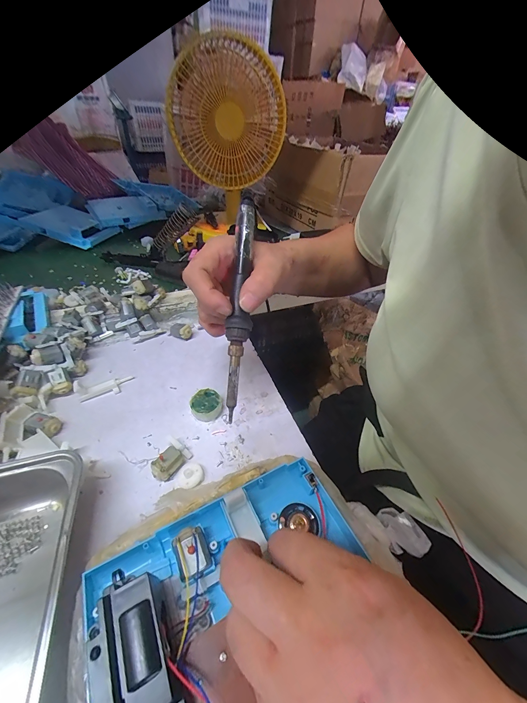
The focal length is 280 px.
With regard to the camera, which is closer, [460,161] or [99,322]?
[460,161]

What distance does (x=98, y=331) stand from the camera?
381 mm

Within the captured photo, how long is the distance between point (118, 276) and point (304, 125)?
163.3 centimetres

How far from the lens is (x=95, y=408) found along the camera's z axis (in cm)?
30.6

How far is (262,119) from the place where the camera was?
545mm

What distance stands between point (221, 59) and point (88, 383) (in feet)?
1.918

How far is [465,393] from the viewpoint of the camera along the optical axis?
180 millimetres

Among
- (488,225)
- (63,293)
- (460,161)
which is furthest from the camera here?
(63,293)

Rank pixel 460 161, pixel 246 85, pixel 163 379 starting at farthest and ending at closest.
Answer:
1. pixel 246 85
2. pixel 163 379
3. pixel 460 161

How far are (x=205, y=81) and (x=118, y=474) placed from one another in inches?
24.24

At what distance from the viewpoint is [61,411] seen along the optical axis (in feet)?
0.986

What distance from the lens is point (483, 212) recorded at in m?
0.174

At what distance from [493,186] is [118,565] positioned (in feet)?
1.093

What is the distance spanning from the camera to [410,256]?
9.17 inches

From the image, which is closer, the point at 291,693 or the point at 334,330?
the point at 291,693

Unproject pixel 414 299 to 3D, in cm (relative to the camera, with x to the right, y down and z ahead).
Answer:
(11.9, -4.1, 21.8)

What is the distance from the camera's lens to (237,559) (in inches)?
5.26

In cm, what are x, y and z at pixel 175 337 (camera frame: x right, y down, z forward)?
(-12.5, -2.0, 39.5)

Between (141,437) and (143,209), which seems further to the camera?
(143,209)

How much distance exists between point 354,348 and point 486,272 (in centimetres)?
65.4

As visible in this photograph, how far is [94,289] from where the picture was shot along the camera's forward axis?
44.6 cm

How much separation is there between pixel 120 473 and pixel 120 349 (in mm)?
177

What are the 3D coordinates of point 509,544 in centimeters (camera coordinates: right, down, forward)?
(15.3, 12.0, 17.2)
